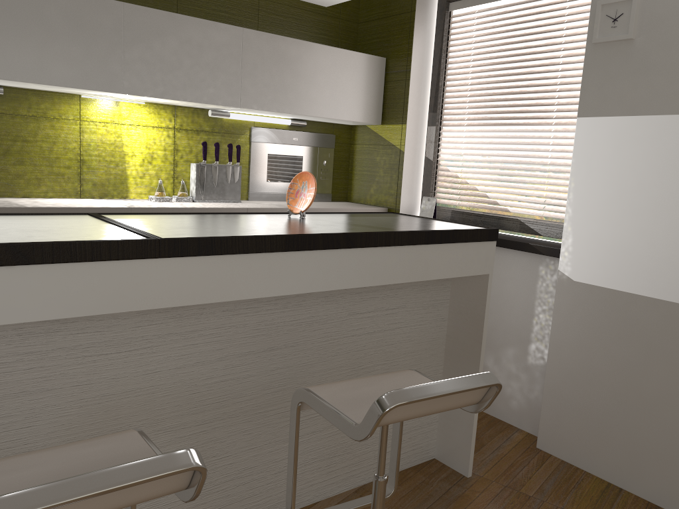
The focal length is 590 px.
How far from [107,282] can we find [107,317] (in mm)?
264

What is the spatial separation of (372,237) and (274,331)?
49 centimetres

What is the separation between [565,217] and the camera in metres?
2.80

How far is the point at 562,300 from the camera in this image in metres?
2.84

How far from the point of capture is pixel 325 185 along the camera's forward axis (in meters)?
4.13

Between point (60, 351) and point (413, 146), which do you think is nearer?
point (60, 351)

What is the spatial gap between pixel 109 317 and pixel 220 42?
6.35 ft

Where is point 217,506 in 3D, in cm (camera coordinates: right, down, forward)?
(-43, 90, 210)

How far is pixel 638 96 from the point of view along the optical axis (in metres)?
2.51

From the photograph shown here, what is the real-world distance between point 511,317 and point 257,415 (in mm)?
1651

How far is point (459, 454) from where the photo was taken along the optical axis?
269 centimetres

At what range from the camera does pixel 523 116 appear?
3.32m

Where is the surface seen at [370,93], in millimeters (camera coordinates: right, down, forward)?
(206, -1054, 3839)

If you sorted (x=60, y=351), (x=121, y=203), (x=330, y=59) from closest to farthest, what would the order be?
1. (x=60, y=351)
2. (x=121, y=203)
3. (x=330, y=59)

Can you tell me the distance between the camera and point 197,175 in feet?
11.1

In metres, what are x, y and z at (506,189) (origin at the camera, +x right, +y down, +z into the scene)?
(0.97, -0.38, 3.44)

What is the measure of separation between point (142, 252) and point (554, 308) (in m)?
2.06

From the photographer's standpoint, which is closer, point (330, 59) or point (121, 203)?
point (121, 203)

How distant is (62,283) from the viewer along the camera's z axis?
4.80 ft

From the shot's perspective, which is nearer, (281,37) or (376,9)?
(281,37)

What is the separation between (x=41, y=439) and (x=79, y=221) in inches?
26.4

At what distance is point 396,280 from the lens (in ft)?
7.13

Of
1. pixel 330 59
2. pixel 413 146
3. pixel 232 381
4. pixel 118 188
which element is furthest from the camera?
pixel 413 146
